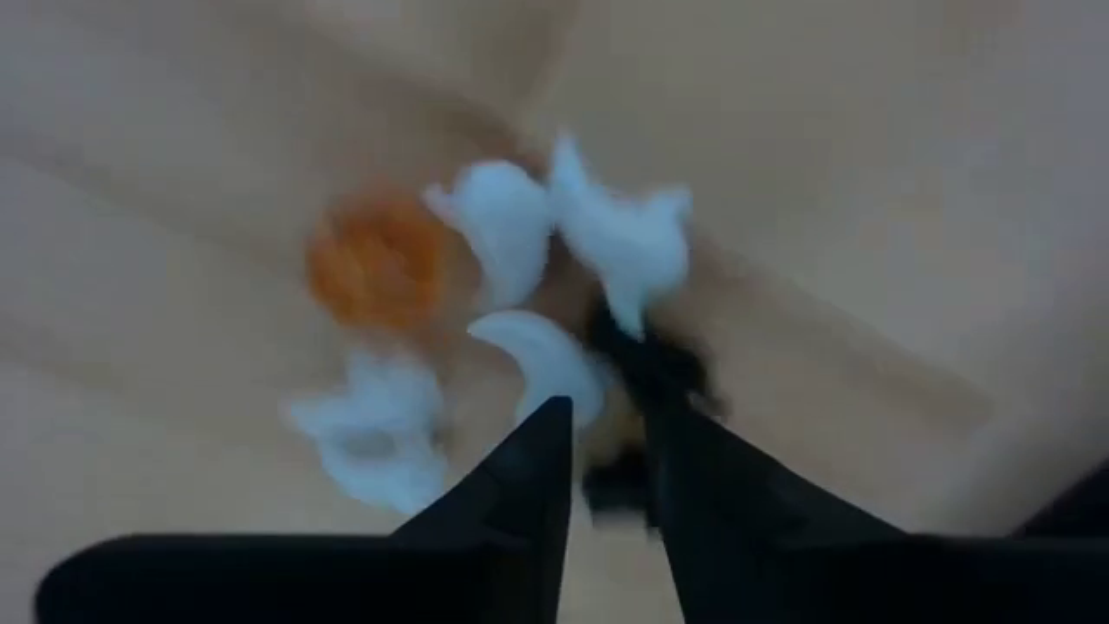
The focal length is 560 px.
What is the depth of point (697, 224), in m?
0.097
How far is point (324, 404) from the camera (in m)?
0.110
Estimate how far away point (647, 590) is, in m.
0.141
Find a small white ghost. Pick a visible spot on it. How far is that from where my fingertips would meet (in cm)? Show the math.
Where the fingertips would meet: pixel (614, 412), depth ~ 10.9 cm
Small white ghost: pixel (621, 233), depth ~ 9.2 cm
Ahead = object depth - fingertip depth = 9.2 - 10.9 = -1.7 cm
Right of the fingertips ~ -0.1 cm
Down from the fingertips ~ -3.2 cm
Straight-line distance = sqrt(ahead**2 + right**2 + down**2) = sqrt((-1.7)**2 + (-0.1)**2 + (-3.2)**2) = 3.6 cm
